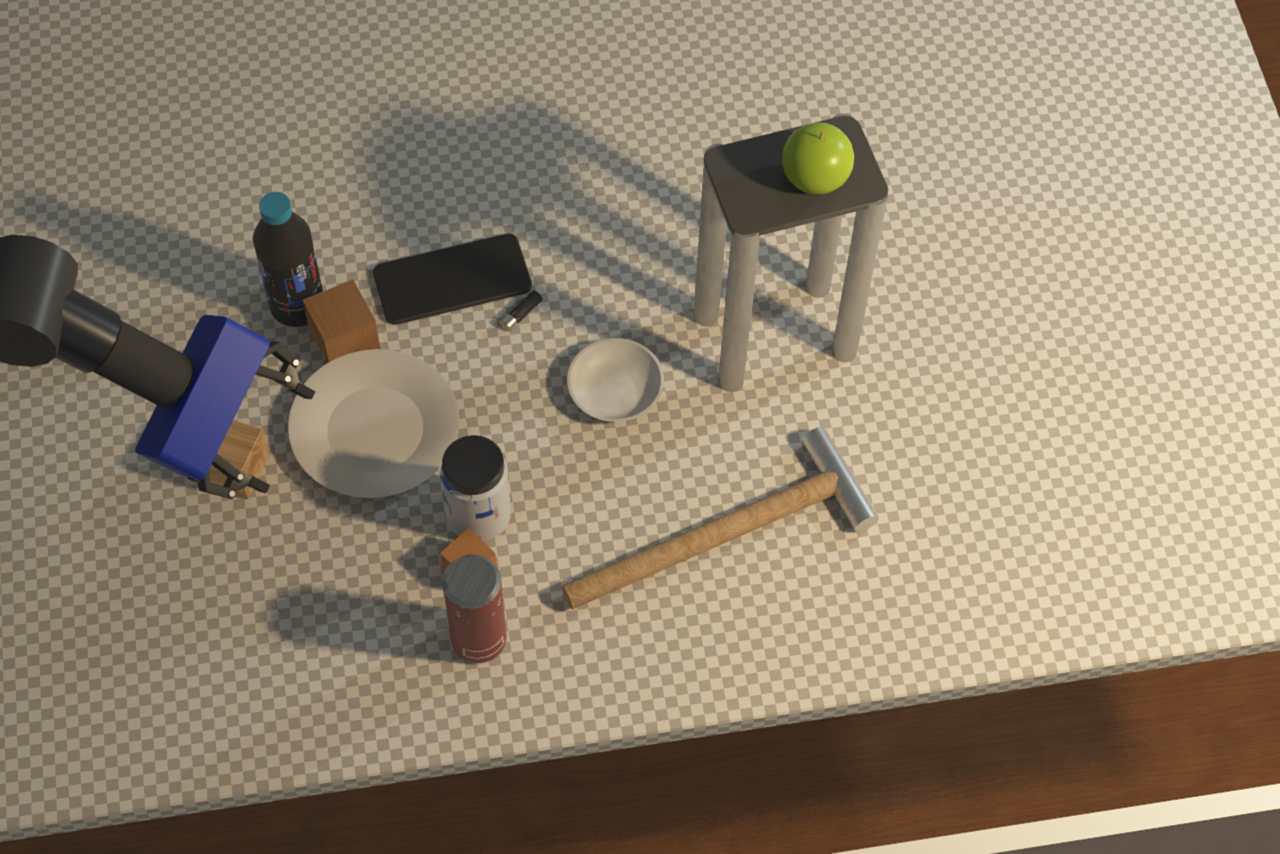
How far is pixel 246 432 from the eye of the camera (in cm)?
210.5

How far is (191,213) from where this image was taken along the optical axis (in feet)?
7.526

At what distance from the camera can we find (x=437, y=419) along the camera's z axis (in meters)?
2.164

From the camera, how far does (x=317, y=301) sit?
2.178m

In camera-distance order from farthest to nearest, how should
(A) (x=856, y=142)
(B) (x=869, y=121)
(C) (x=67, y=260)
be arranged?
(B) (x=869, y=121), (A) (x=856, y=142), (C) (x=67, y=260)

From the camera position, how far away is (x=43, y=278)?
163.1 cm

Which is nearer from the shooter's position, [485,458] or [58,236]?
[485,458]

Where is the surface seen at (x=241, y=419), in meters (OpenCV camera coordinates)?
(-0.399, -0.008, 2.173)

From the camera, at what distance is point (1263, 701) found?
295.0cm

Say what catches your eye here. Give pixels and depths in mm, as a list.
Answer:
- plate [374, 423]: 2169 mm
- phone [452, 278]: 2249 mm

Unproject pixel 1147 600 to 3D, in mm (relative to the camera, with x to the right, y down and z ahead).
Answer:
(489, 167, 2090)

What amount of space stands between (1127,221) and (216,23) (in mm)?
1023

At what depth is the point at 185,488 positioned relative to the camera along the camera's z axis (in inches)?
84.04

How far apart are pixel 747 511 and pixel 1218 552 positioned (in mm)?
462

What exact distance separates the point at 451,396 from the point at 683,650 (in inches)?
13.86

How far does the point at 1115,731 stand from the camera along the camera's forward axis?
9.599 feet

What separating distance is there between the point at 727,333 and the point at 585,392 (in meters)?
0.172

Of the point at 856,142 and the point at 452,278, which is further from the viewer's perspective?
the point at 452,278
